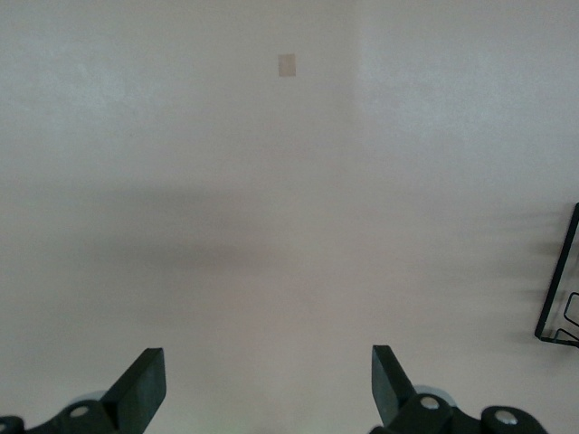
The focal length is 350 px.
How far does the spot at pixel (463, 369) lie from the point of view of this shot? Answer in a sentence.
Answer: The range from the camera to the spot at pixel (463, 369) is 58.5 cm.
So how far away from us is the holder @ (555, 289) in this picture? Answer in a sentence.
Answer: The picture puts the holder @ (555, 289) at a depth of 54.5 cm.
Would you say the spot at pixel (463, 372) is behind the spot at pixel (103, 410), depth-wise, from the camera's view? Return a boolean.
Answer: true
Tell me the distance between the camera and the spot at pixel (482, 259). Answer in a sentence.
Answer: The camera sees the spot at pixel (482, 259) at a depth of 54.1 cm.
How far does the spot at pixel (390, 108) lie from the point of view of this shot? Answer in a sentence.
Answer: From the viewpoint of this photo, the spot at pixel (390, 108) is 49.7 cm away.
